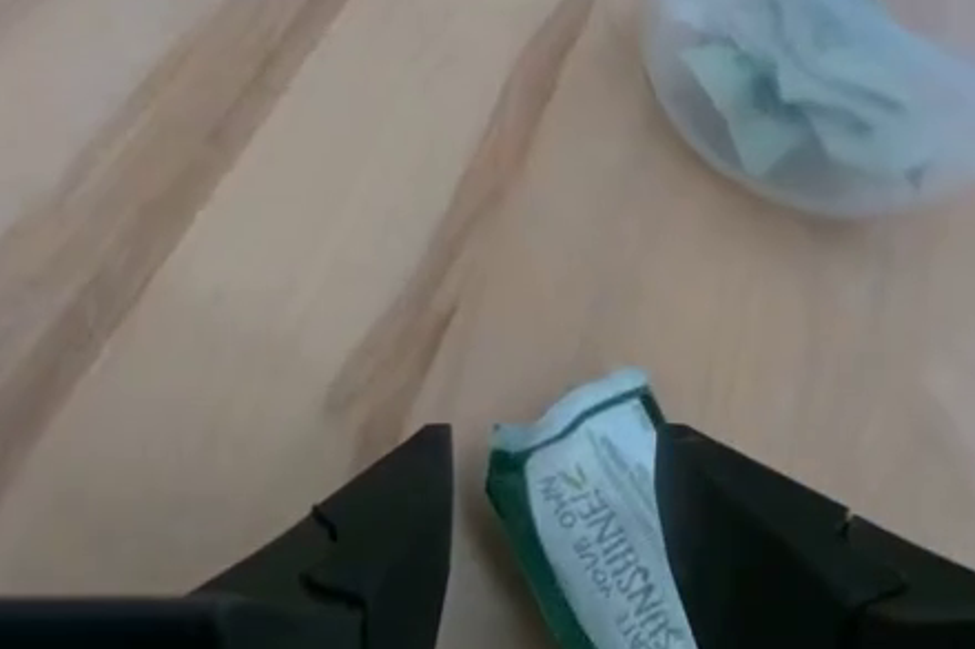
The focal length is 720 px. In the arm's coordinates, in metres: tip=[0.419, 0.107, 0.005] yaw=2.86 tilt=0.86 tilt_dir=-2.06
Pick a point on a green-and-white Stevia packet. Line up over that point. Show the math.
Green-and-white Stevia packet: at (570, 461)
Spot straight below the gripper: (545, 457)
Error right in the picture ≈ 0.004 m
Error up in the picture ≈ -0.001 m
Picture right, in the arm's axes = (cos(yaw), sin(yaw)) = (cos(2.86), sin(2.86)) = (-0.961, 0.278)
Picture up, in the arm's axes = (-sin(yaw), cos(yaw)) = (-0.278, -0.961)
Move = error right × picture right + error up × picture up = 0.004 × (-0.961, 0.278) + (-0.001) × (-0.278, -0.961) = (-0.004, 0.002) m
New position = tip + move = (0.419, 0.107) + (-0.004, 0.002) = (0.415, 0.109) m
Distance to move = √((-0.004)² + 0.002²) = 0.004 m
Lined up before moving (within 0.02 m)? 0.004 < 0.02, so yes
